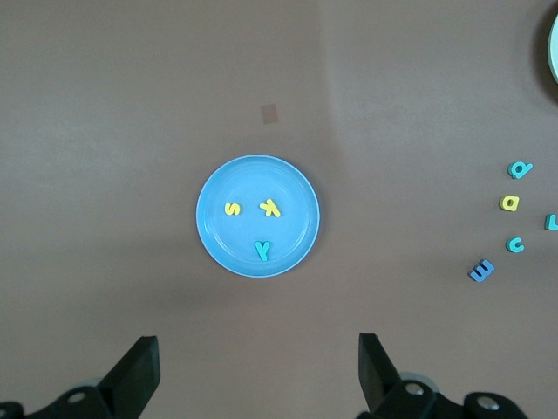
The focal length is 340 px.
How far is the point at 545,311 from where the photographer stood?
0.575 meters

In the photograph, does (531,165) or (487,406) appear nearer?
(487,406)

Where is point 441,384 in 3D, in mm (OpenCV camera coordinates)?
(283, 303, 594)

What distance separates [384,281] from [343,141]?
0.801ft

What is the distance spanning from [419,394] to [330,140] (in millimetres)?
481

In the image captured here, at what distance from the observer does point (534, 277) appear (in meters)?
0.568

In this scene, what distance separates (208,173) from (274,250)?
0.168 meters

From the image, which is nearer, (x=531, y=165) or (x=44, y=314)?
(x=531, y=165)

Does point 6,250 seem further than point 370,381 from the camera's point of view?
Yes

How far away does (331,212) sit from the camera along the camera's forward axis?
22.11 inches

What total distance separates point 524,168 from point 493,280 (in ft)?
0.632

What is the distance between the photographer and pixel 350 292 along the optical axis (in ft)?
1.893

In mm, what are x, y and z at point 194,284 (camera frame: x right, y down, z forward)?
(-149, 121, 580)

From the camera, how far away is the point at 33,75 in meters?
0.543

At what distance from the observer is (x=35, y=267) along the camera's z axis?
58.1 cm

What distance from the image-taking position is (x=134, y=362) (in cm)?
12.5

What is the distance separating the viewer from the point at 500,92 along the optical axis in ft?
1.752
